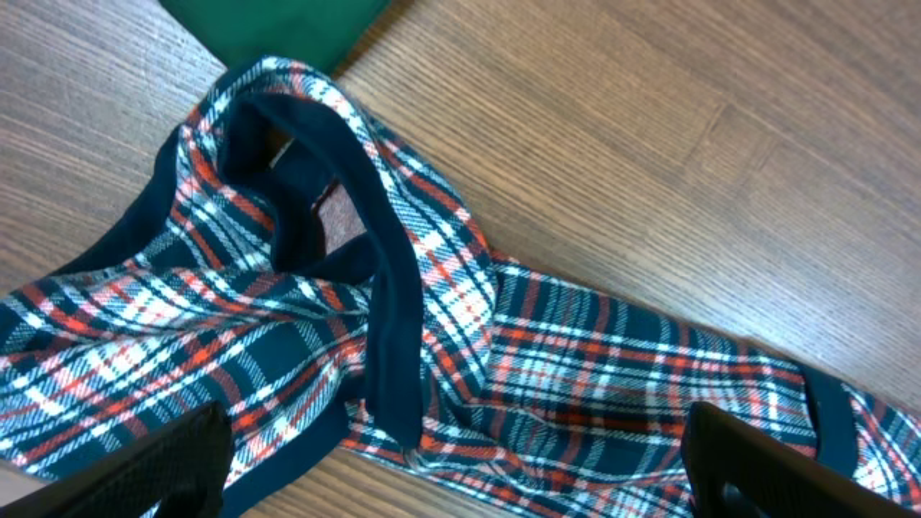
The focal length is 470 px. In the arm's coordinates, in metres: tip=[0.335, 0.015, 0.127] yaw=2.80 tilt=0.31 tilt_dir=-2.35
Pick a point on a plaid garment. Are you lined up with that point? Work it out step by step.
Plaid garment: at (564, 376)
Going straight down, the gripper lands at: (428, 304)
Error right in the image ≈ 0.070 m
Error up in the image ≈ -0.048 m
Image right, in the arm's axes = (cos(yaw), sin(yaw)) = (cos(2.80), sin(2.80)) = (-0.942, 0.335)
Image up, in the arm's axes = (-sin(yaw), cos(yaw)) = (-0.335, -0.942)
Move = error right × image right + error up × image up = 0.070 × (-0.942, 0.335) + (-0.048) × (-0.335, -0.942) = (-0.050, 0.069) m
Goal = tip + move = (0.335, 0.015) + (-0.050, 0.069) = (0.285, 0.084) m
Length of the move = √((-0.050)² + 0.069²) = 0.085 m
Lined up (within 0.02 m)? 0.085 ≥ 0.02, so no
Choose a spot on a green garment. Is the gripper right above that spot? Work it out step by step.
Green garment: at (308, 30)
Going straight down, the gripper lands at: (428, 304)
Error right in the image ≈ -0.045 m
Error up in the image ≈ 0.106 m
Image right, in the arm's axes = (cos(yaw), sin(yaw)) = (cos(2.80), sin(2.80)) = (-0.942, 0.335)
Image up, in the arm's axes = (-sin(yaw), cos(yaw)) = (-0.335, -0.942)
Move = error right × image right + error up × image up = -0.045 × (-0.942, 0.335) + 0.106 × (-0.335, -0.942) = (0.007, -0.115) m
Goal = tip + move = (0.335, 0.015) + (0.007, -0.115) = (0.342, -0.100) m
Length of the move = √(0.007² + (-0.115)²) = 0.115 m
Lined up (within 0.02 m)? 0.115 ≥ 0.02, so no
